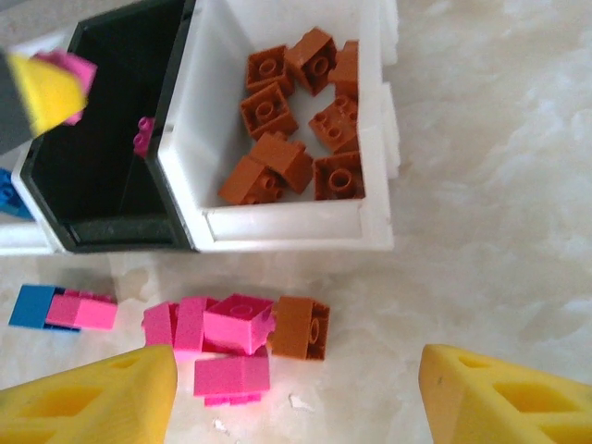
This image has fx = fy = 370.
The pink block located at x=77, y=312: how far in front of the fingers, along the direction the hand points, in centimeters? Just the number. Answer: 13.0
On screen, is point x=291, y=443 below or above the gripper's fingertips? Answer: below
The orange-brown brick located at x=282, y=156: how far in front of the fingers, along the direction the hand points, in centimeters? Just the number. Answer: 15.1
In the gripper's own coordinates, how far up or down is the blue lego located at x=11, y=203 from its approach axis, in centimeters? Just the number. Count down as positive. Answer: 4.7
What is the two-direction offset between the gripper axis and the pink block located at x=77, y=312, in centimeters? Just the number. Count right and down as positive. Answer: [-15.1, 8.9]
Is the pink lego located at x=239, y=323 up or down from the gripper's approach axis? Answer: down
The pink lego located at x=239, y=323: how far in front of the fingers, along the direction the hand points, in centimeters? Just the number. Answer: 8.6
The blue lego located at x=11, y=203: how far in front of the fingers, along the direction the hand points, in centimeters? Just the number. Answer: 22.6
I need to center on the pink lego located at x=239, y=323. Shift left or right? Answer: left
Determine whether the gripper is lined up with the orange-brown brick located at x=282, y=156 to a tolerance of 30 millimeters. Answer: yes
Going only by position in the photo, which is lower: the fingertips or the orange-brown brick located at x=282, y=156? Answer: the fingertips
